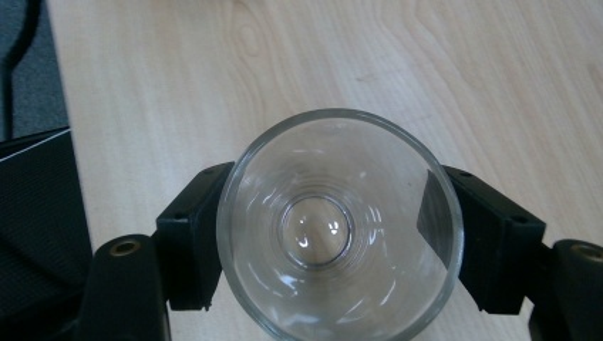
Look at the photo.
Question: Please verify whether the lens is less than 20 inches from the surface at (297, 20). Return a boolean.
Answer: true

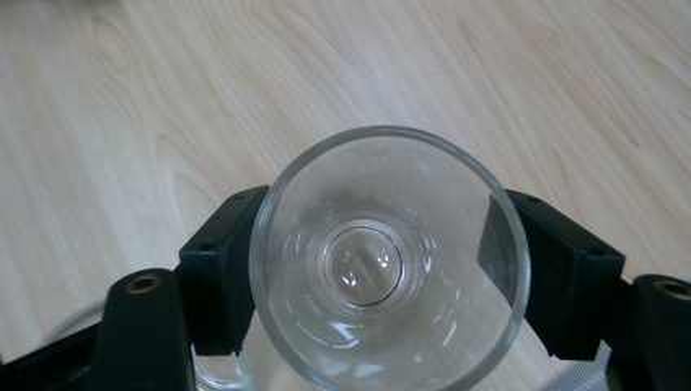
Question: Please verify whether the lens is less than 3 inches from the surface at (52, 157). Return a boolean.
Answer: false

